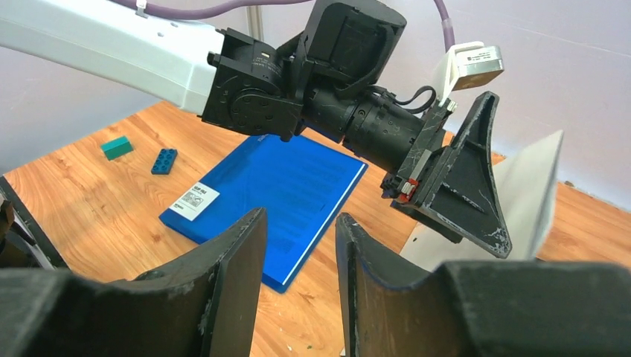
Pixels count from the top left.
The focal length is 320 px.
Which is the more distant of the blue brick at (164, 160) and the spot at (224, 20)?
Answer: the spot at (224, 20)
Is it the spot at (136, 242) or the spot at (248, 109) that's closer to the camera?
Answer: the spot at (248, 109)
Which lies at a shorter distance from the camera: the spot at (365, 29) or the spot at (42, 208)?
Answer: the spot at (365, 29)
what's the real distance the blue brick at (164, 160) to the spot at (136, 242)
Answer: around 18.3 centimeters
